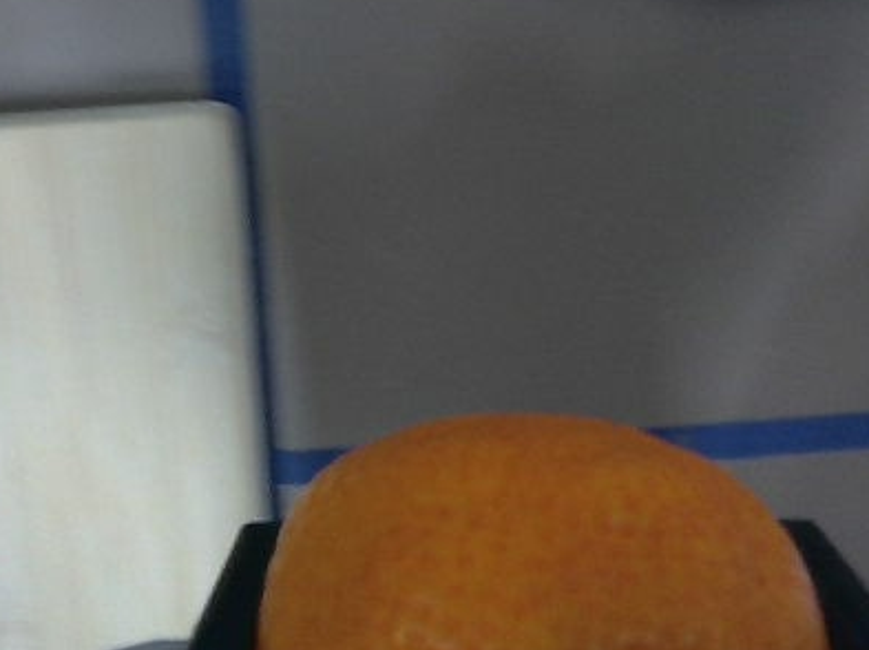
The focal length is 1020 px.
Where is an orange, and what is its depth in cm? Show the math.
Position in the image: (503, 571)
Endpoints: (270, 570), (803, 570)
Span in pixels = 803 - 270 = 533 px
Real span ≈ 6.8 cm
Depth = focal length · real span / span in pixels = 1020 · 6.8 / 533 = 13.0 cm
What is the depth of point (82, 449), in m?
0.244
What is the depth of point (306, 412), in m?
0.246
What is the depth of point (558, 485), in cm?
12.5
